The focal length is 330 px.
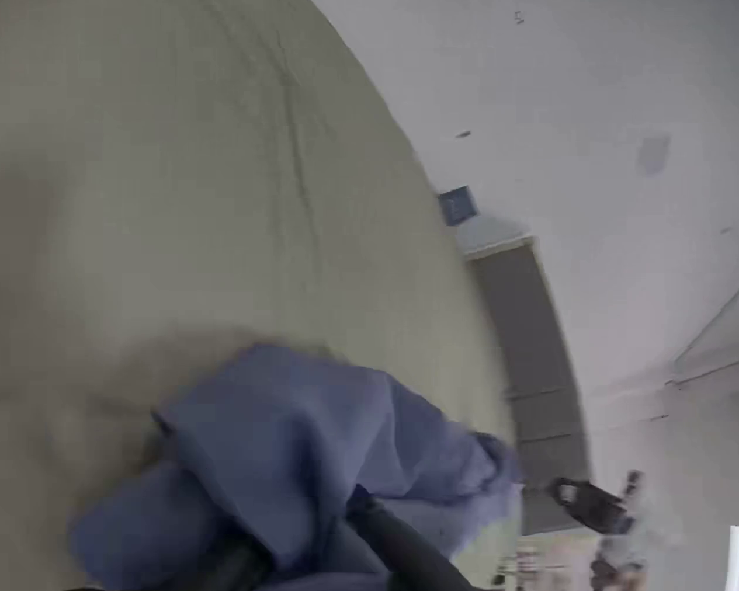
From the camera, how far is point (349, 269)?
282 millimetres

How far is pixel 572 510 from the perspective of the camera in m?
0.299

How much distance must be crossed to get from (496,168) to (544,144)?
21.3 centimetres

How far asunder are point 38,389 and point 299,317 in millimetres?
146

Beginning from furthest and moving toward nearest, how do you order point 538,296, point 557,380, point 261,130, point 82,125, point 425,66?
point 538,296
point 557,380
point 425,66
point 261,130
point 82,125

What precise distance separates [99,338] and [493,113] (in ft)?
3.906

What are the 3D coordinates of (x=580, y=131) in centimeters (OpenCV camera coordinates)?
(78.4, -62.9, 98.9)

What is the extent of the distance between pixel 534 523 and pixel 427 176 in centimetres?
124.3

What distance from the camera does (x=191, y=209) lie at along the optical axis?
143 millimetres

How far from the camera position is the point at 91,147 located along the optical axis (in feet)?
0.320

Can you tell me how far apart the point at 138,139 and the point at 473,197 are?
1341mm

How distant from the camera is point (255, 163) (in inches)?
8.09

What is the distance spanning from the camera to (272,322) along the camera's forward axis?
0.170m

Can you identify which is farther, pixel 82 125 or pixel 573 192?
pixel 573 192

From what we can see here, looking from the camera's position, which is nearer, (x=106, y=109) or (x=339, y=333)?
(x=106, y=109)

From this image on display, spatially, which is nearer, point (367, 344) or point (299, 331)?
point (299, 331)

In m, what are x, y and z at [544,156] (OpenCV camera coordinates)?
(0.670, -0.548, 1.108)

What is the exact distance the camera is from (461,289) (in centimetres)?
85.4

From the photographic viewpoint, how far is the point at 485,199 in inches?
51.75

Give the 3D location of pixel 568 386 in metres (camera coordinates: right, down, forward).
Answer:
(0.685, 0.281, 0.979)

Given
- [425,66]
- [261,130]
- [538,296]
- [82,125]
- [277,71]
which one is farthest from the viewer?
[538,296]

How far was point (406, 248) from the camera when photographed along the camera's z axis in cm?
48.4

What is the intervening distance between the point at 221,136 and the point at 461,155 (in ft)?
3.647
